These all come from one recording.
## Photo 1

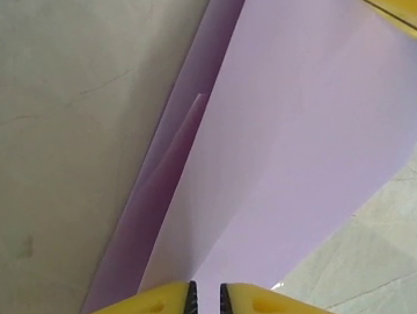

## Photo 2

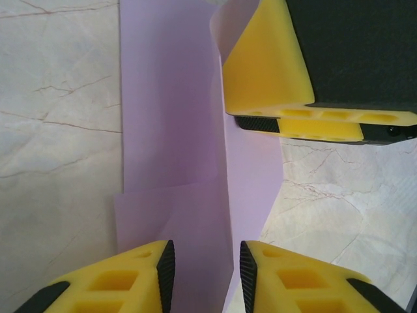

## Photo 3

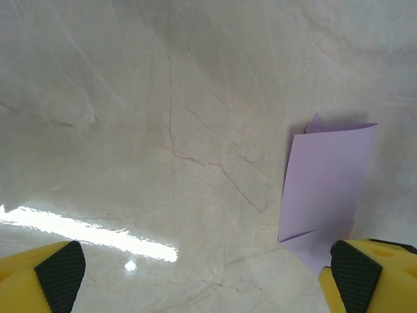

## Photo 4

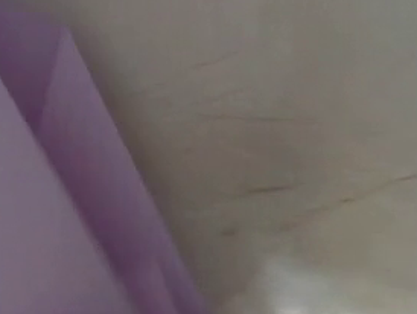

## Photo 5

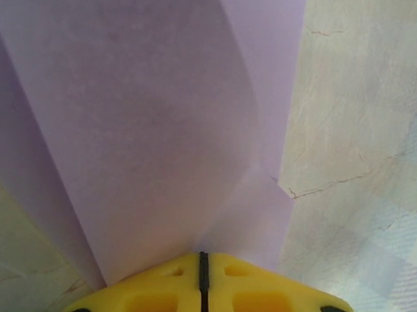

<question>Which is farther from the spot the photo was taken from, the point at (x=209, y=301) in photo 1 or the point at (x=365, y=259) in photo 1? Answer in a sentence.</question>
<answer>It would be the point at (x=365, y=259) in photo 1.</answer>
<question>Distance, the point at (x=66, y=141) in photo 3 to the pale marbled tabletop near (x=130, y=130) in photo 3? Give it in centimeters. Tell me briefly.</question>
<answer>Estimated: 3.2 centimetres.</answer>
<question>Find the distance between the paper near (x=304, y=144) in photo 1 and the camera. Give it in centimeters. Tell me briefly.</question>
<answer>Close to 12.2 centimetres.</answer>
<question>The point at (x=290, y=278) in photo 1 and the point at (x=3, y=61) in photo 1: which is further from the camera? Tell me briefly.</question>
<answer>Probably the point at (x=290, y=278) in photo 1.</answer>
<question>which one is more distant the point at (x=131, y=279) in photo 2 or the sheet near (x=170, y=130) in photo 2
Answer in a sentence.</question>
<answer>That would be the sheet near (x=170, y=130) in photo 2.</answer>
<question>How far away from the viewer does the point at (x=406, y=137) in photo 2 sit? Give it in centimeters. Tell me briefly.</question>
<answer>11.8 centimetres.</answer>
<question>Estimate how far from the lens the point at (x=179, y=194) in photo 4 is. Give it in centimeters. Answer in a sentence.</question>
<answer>I'd estimate 11.8 centimetres.</answer>
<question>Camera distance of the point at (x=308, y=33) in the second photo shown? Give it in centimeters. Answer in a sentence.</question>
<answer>It's 6.7 centimetres away.</answer>
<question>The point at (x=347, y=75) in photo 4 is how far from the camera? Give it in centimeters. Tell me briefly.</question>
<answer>10.7 centimetres, roughly.</answer>
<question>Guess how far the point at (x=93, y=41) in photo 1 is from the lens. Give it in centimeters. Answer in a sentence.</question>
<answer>I'd estimate 7.6 centimetres.</answer>
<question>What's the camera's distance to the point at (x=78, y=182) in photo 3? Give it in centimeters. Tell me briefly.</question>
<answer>Looks like 13.2 centimetres.</answer>
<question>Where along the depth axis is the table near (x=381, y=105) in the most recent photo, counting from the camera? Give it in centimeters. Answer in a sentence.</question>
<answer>The table near (x=381, y=105) in the most recent photo sits about 14.0 centimetres away.</answer>
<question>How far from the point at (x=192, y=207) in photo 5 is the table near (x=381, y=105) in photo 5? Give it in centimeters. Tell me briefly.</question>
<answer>10.0 centimetres or so.</answer>
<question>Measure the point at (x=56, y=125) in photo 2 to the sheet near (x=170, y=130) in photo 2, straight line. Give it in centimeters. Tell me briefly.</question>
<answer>Just about 4.4 centimetres.</answer>
